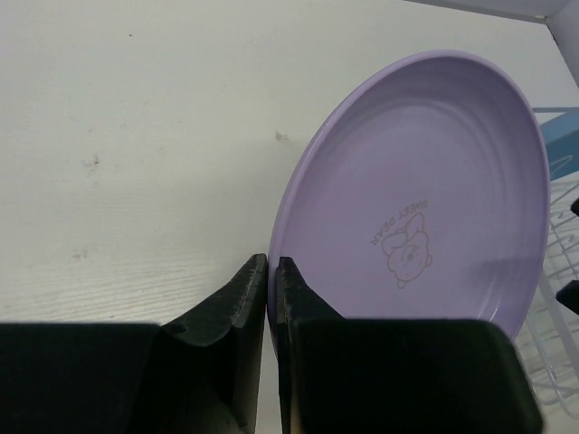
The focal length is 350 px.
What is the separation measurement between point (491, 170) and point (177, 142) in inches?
11.15

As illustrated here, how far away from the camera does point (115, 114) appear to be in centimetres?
34.9

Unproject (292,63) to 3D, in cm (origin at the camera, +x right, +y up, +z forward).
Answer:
(0.9, 20.2, 44.8)

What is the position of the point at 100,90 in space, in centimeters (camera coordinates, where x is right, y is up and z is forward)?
(-18.7, 13.3, 35.3)

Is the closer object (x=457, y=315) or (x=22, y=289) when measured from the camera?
(x=457, y=315)

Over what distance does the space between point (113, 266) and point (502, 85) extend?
1.009 ft

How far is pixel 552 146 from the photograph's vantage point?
0.36 meters

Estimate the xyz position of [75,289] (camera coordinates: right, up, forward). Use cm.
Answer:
(-17.3, -5.5, 28.8)

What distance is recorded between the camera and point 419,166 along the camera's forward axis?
0.18m

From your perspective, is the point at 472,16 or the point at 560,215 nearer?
the point at 560,215

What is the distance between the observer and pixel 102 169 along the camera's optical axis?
0.33m

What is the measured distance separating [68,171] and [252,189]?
0.17 meters

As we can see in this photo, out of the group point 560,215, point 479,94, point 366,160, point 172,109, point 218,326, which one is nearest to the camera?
point 218,326

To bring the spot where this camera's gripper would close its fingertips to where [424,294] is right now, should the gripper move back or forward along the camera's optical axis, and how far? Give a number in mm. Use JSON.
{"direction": "forward", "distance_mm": 49}

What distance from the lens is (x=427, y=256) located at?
19.4cm

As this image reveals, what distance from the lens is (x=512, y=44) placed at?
63.4cm

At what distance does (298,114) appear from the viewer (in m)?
0.42

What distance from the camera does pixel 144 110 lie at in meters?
0.36

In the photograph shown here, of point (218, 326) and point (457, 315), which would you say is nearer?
point (218, 326)

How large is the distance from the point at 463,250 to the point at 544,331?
0.33m

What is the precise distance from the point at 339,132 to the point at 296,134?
280mm

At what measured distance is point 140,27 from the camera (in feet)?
1.29

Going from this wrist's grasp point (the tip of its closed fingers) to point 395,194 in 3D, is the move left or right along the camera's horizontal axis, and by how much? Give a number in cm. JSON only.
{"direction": "right", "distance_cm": 5.9}

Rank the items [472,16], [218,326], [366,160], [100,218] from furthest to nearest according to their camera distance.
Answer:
[472,16] > [100,218] > [366,160] > [218,326]

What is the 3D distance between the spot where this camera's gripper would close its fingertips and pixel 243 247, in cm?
20.0

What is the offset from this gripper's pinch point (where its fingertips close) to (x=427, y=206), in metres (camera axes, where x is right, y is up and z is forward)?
(0.080, 0.026, 0.037)

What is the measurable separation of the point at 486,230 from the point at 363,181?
0.356ft
